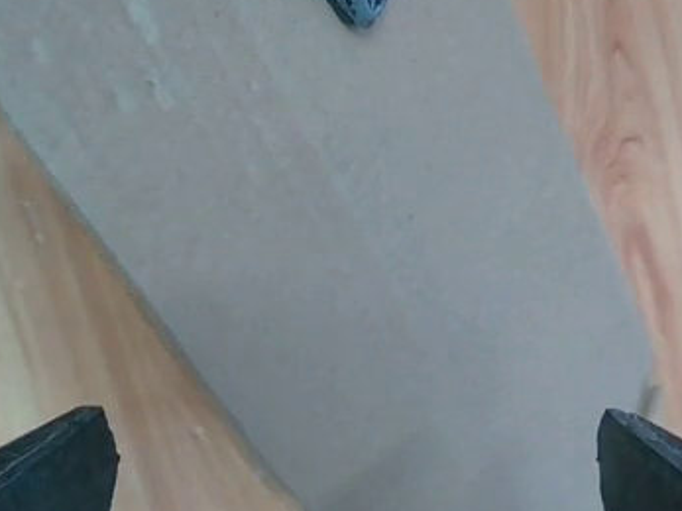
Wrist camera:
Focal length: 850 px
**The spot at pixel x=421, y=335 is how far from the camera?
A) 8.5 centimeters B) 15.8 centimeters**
B

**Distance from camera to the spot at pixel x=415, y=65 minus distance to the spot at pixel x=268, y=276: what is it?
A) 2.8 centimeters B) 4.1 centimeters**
B

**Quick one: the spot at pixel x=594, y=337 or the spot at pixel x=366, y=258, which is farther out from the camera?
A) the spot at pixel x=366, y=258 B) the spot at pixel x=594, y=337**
B

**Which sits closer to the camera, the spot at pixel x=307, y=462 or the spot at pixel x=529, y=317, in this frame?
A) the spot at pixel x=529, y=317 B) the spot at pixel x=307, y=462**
B

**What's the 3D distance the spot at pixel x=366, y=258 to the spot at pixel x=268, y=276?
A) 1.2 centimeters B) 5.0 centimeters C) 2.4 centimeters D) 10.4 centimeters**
C

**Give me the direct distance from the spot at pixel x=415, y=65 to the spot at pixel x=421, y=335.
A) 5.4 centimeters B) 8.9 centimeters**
A

